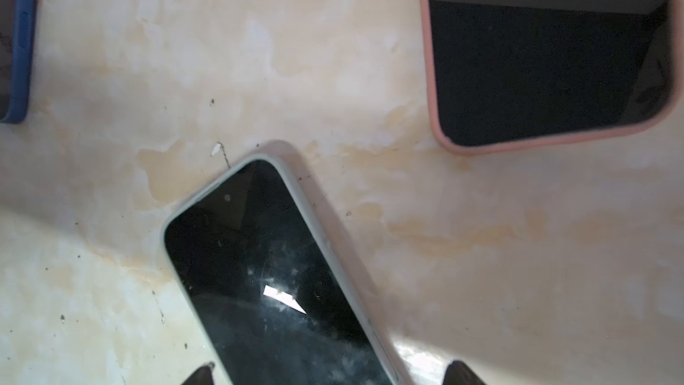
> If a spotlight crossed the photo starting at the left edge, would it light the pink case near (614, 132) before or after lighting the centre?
after
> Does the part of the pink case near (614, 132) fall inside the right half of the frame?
yes
